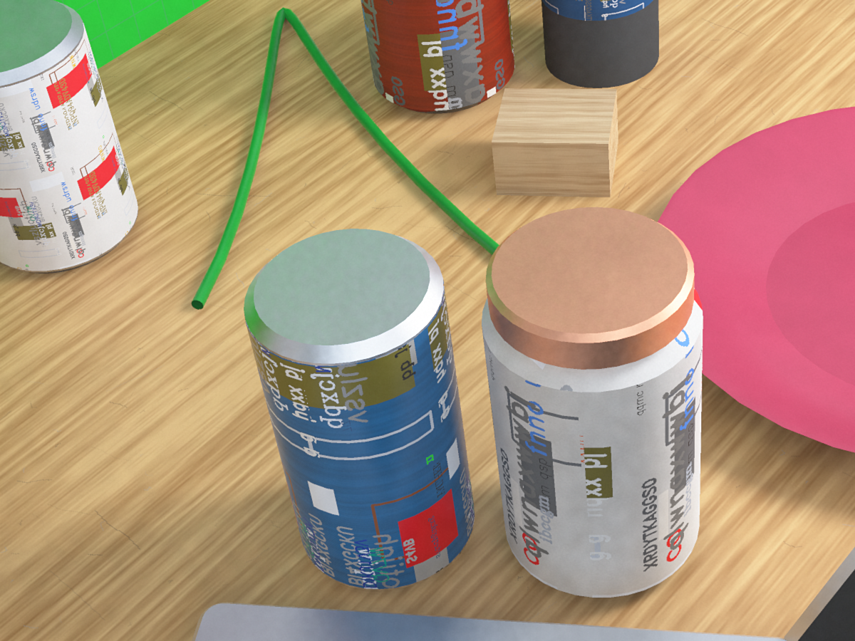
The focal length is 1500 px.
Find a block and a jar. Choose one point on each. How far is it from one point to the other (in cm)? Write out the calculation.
Block: at (556, 142), depth ~ 68.9 cm
Jar: at (596, 398), depth ~ 46.0 cm
Difference across the image ~ 10.6 cm
Depth difference = 68.9 - 46.0 = 22.9 cm
Total distance = sqrt(difference across the image**2 + depth difference**2) = sqrt(10.6**2 + 22.9**2) = 25.2 cm
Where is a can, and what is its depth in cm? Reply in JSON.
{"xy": [364, 404], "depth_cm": 47.9}
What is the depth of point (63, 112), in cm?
65.6
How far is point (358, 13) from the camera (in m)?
0.856
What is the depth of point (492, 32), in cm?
74.6
